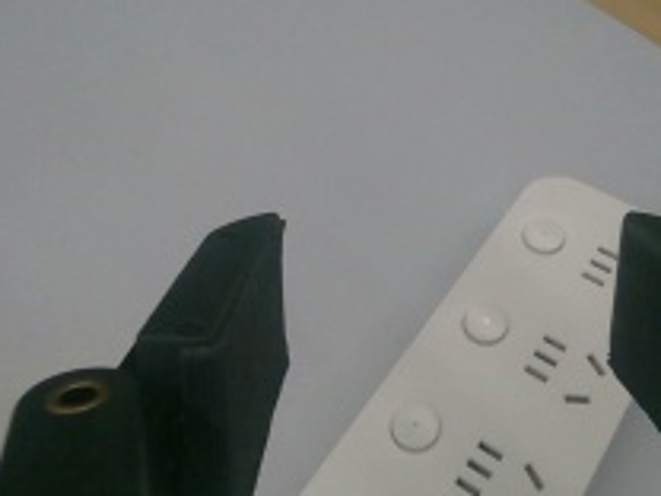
Figure out whether the surface at (x=627, y=424) or the surface at (x=344, y=52) is nearer the camera. -> The surface at (x=627, y=424)
Assess if the strip at (x=465, y=427) is at a larger distance from the camera than the surface at (x=271, y=252). -> Yep
Need the closer of the surface at (x=516, y=278) and the surface at (x=659, y=144) to the camera. -> The surface at (x=516, y=278)
How far away does the surface at (x=214, y=189) sit from the point where this was shot (m)? -> Approx. 0.310 metres
How much is the distance from the strip at (x=465, y=427) to the surface at (x=627, y=424) (m)? -> Approx. 0.071 metres
Estimate the distance that separates the surface at (x=659, y=144) and the surface at (x=271, y=252). Answer in m. -> Approx. 0.271 metres
How much distance separates the camera from the surface at (x=100, y=306) (m)? -> Approx. 0.279 metres
I'd like to know the distance between the surface at (x=344, y=52) and the surface at (x=100, y=306). Answer in m. -> Approx. 0.176 metres
